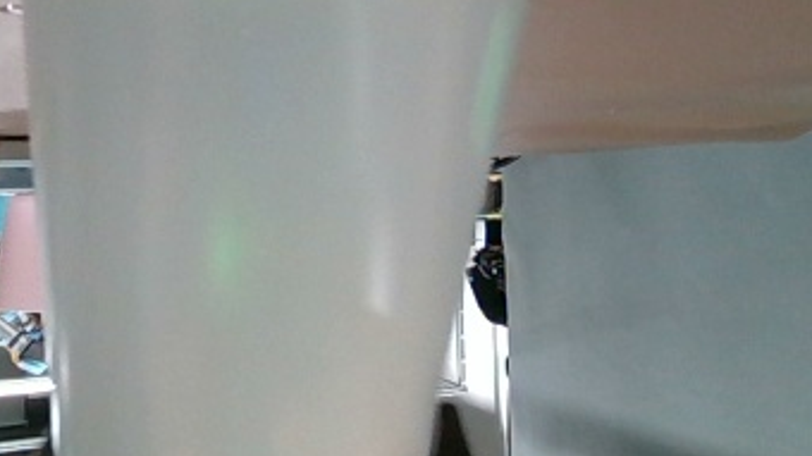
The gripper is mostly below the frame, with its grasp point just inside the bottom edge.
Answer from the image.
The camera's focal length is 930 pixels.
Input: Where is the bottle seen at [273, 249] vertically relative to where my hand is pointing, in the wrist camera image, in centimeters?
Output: Jog 4.9 centimetres up.
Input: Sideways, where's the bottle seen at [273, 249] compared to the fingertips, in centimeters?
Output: Estimate: 0.5 centimetres to the right.
